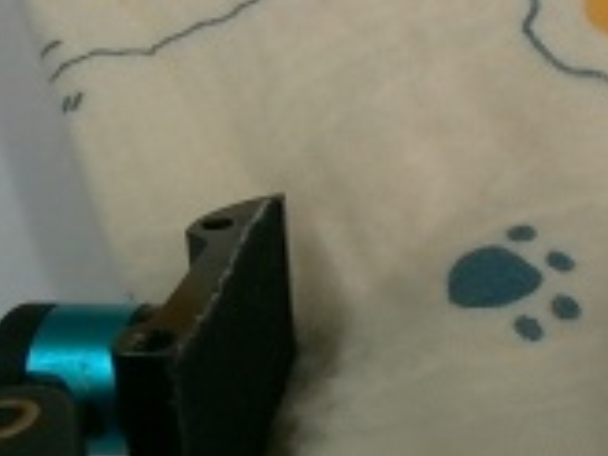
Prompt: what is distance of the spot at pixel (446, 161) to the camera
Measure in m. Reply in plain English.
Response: It's about 0.099 m away.

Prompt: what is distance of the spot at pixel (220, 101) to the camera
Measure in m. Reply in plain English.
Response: It's about 0.110 m away.

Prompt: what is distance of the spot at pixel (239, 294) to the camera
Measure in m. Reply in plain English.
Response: It's about 0.077 m away.

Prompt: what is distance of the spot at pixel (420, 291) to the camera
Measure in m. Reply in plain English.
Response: It's about 0.092 m away.

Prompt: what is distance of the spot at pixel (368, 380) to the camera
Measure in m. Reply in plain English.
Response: It's about 0.087 m away.

